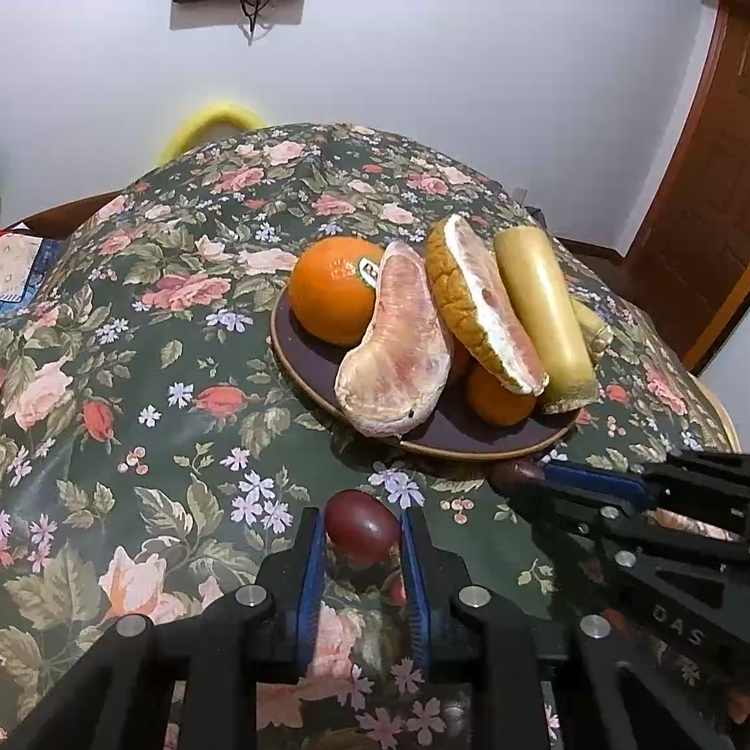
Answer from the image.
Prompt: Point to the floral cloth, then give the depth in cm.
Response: (104, 422), 15.7 centimeters

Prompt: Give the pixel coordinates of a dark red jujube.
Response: (361, 526)

